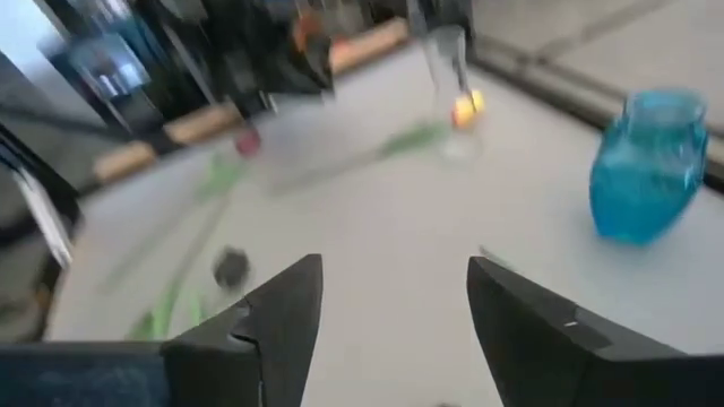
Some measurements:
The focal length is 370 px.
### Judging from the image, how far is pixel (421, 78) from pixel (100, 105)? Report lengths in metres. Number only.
2.52

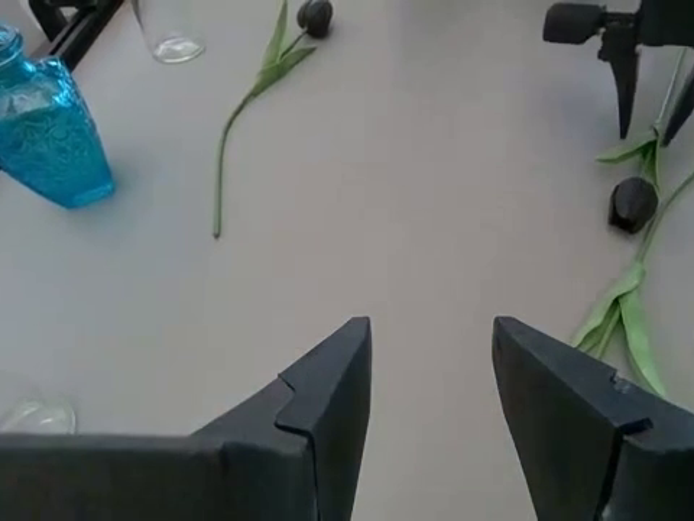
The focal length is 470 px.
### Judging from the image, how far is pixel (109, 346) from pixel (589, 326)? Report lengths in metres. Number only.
0.32

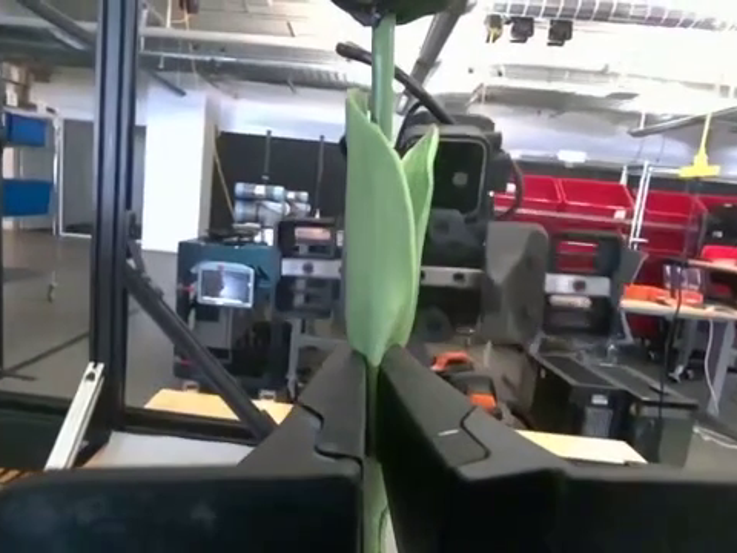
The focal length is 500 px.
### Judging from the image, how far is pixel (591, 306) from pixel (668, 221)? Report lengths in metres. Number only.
4.54

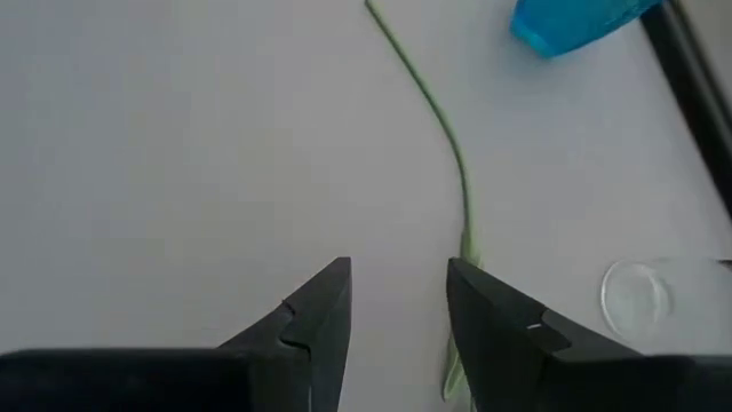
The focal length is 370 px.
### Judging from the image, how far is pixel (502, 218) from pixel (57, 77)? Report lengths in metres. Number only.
0.31

